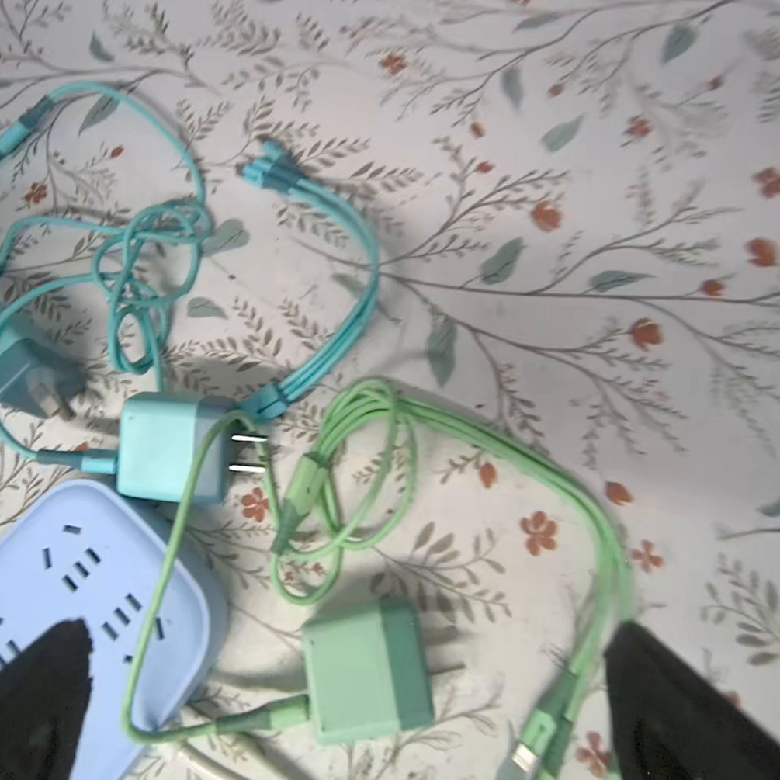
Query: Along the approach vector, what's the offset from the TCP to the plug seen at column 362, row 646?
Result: 70mm
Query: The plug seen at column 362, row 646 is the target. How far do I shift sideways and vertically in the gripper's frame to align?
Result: right by 7mm and down by 98mm
